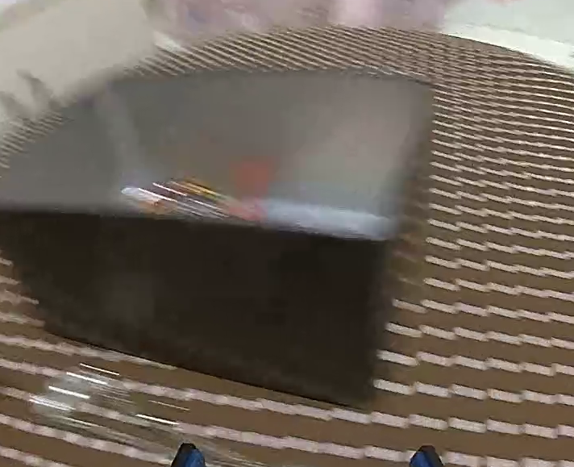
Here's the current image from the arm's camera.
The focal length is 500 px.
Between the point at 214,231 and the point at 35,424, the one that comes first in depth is the point at 214,231.
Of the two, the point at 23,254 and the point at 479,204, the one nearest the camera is the point at 23,254.
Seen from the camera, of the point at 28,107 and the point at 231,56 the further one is the point at 28,107.
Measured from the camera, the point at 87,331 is 17 cm away.
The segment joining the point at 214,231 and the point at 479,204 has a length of 14 cm.
